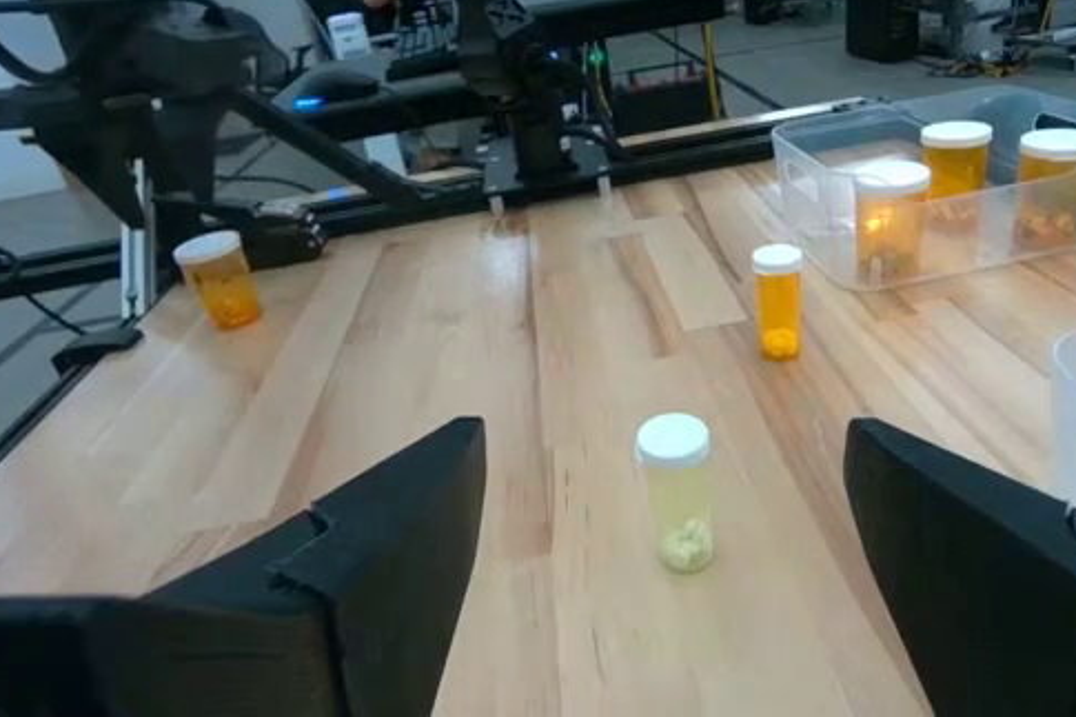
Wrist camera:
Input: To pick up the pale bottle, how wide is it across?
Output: 2.4cm
